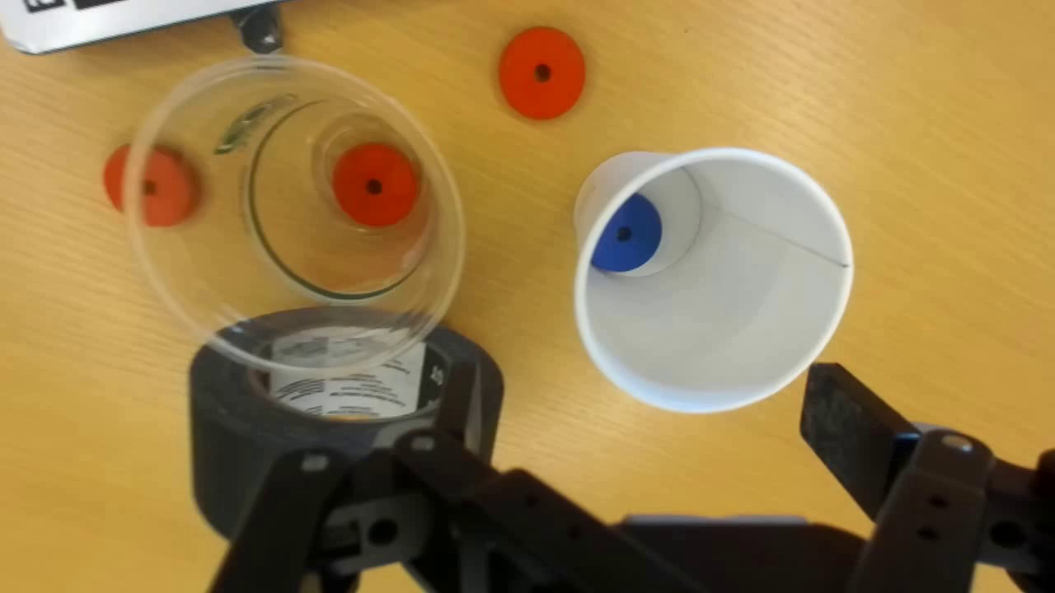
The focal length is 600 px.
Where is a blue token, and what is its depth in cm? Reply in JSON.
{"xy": [635, 220], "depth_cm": 28.3}
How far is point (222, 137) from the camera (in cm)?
26.5
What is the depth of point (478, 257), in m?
0.29
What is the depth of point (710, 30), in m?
0.26
